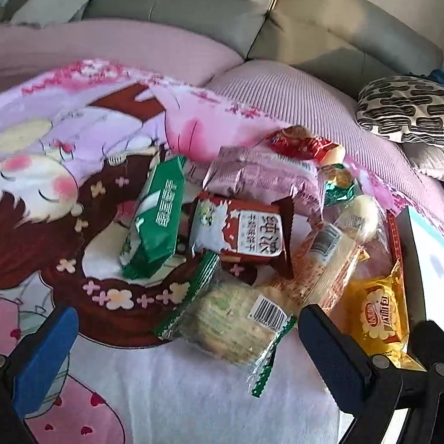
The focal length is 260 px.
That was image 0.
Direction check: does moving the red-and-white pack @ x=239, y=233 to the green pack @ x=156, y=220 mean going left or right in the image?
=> left
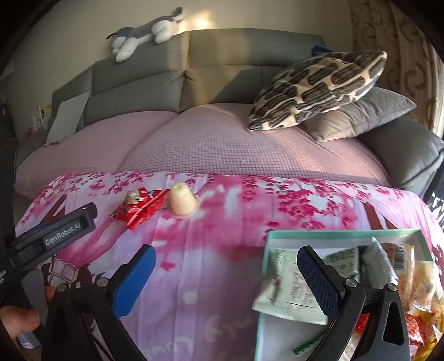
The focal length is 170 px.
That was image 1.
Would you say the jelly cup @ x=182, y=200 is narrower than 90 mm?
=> yes
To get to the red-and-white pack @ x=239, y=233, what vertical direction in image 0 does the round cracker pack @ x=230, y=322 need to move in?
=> up
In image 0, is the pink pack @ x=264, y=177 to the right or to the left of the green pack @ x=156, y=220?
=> right
